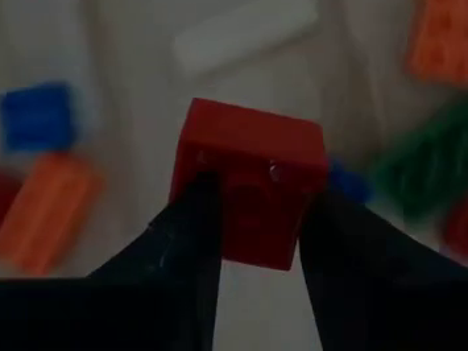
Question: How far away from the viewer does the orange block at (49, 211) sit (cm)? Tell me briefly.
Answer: Somewhere near 22.2 cm.

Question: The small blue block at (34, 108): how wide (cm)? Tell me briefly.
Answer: roughly 3.6 cm

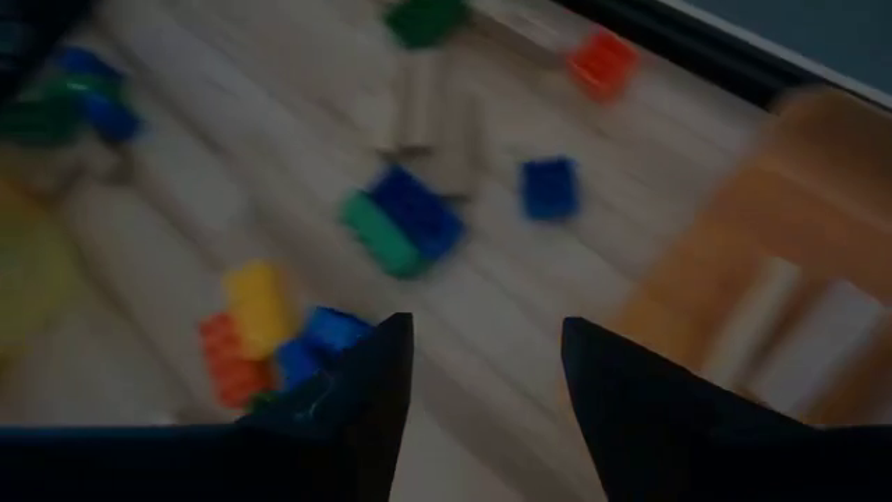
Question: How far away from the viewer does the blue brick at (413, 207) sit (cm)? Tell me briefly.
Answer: Somewhere near 28.9 cm.

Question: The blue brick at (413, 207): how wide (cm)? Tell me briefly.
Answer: roughly 3.0 cm

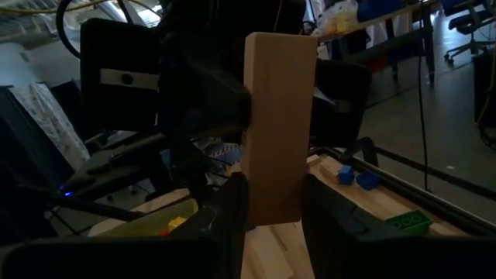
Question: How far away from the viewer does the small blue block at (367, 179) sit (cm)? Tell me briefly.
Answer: Somewhere near 52.4 cm.

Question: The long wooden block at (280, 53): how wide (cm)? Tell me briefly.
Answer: roughly 2.3 cm

